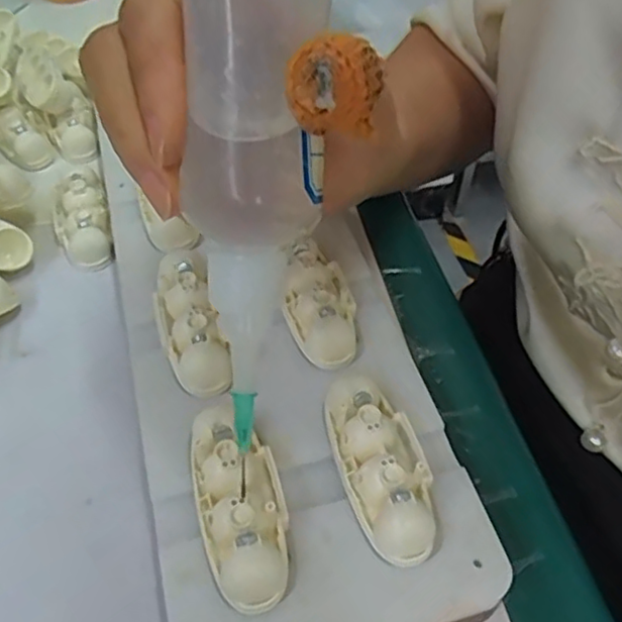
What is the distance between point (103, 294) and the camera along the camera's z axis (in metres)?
0.289

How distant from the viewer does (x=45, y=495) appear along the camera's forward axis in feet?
0.750

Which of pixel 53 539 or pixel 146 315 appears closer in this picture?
pixel 53 539

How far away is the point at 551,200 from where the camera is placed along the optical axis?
25.7 centimetres

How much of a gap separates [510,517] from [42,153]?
0.280 m

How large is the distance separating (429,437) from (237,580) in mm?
81

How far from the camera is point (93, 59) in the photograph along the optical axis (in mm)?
177

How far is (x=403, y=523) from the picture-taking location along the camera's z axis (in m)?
0.191

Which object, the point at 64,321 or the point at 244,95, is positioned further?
the point at 64,321

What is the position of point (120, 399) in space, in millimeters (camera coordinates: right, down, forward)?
(-72, 33, 252)

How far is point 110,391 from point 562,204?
187mm

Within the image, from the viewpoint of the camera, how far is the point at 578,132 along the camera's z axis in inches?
10.02

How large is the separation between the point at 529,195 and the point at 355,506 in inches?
5.63

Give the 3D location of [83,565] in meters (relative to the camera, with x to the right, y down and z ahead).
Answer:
(-0.073, 0.082, 0.214)

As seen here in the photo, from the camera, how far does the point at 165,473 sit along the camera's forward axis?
213 millimetres

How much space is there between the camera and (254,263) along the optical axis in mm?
170

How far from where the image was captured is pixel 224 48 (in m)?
0.153

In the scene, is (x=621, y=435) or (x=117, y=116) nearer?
(x=117, y=116)

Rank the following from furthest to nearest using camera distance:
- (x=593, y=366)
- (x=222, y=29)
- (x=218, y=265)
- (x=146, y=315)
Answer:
(x=593, y=366) > (x=146, y=315) > (x=218, y=265) > (x=222, y=29)

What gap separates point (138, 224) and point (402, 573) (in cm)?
18.1

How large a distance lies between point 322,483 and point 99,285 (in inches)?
5.56

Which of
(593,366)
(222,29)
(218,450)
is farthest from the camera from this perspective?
(593,366)

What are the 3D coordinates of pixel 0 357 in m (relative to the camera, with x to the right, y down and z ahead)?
(-0.123, 0.019, 0.265)
